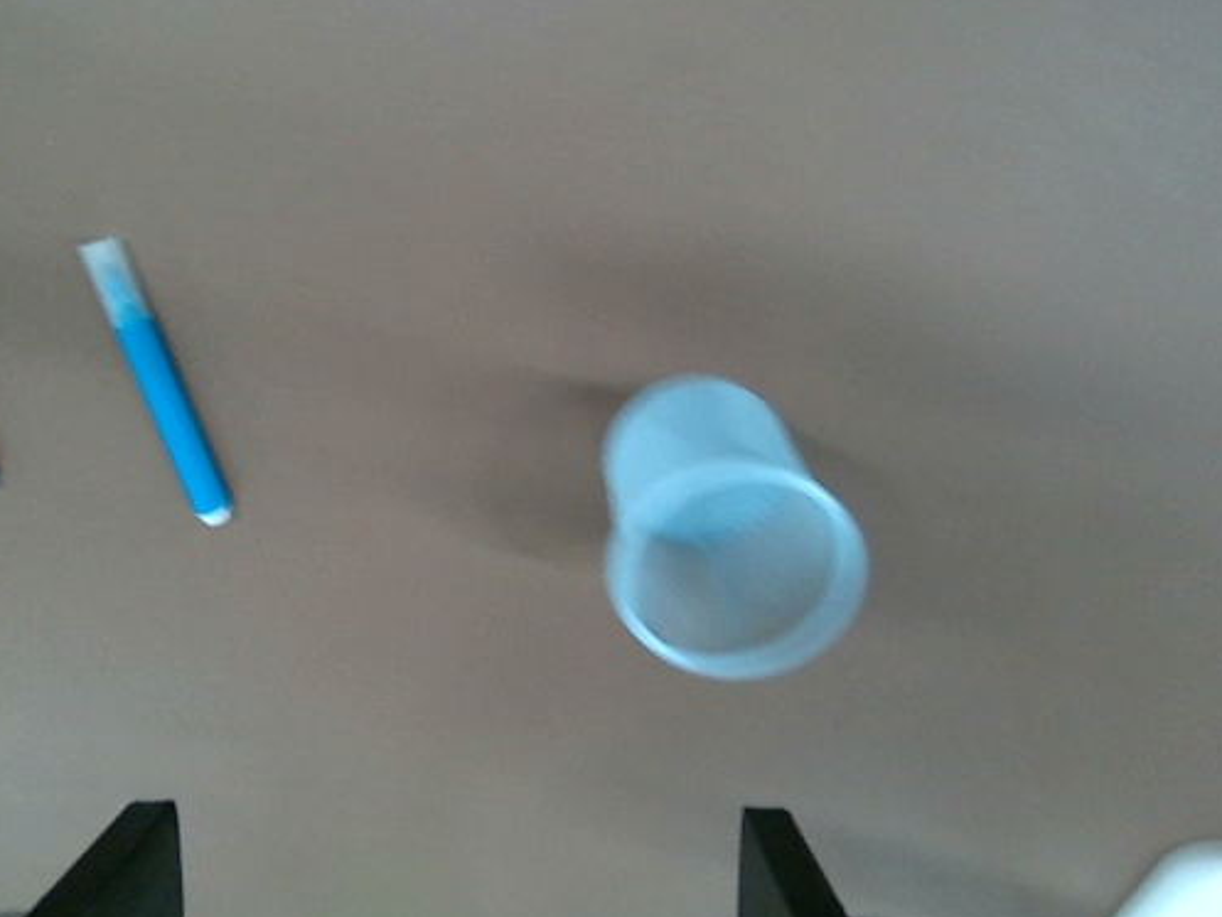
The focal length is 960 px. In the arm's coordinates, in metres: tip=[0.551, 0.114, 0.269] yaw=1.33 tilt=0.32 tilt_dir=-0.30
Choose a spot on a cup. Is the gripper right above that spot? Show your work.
Cup: at (733, 559)
Spot straight below the gripper: (512, 351)
Gap right in the image ≈ 0.099 m
Gap up in the image ≈ -0.092 m
Image right, in the arm's axes = (cos(yaw), sin(yaw)) = (cos(1.33), sin(1.33)) = (0.238, 0.971)
Image up, in the arm's axes = (-sin(yaw), cos(yaw)) = (-0.971, 0.238)
Move = gap right · image right + gap up · image up = 0.099 · (0.238, 0.971) + (-0.092) · (-0.971, 0.238) = (0.113, 0.074) m
Goal = tip + move = (0.551, 0.114) + (0.113, 0.074) = (0.664, 0.188) m
Length of the move = √(0.113² + 0.074²) = 0.135 m
Lined up (within 0.02 m)? 0.135 ≥ 0.02, so no
